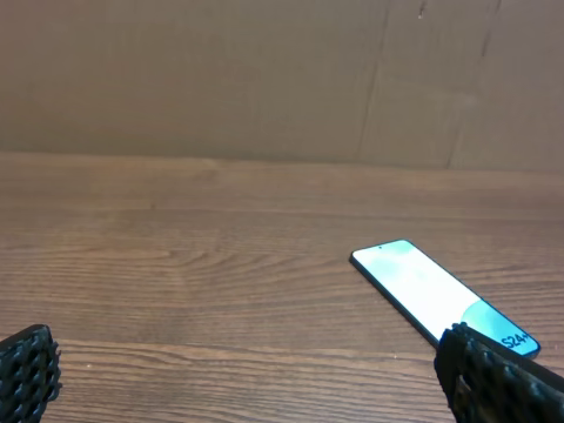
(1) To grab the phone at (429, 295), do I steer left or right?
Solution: Right.
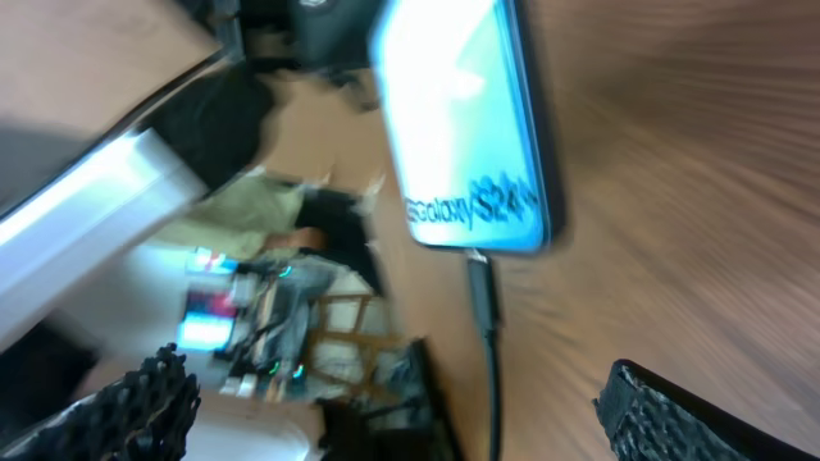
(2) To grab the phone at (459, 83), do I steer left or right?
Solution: Right.
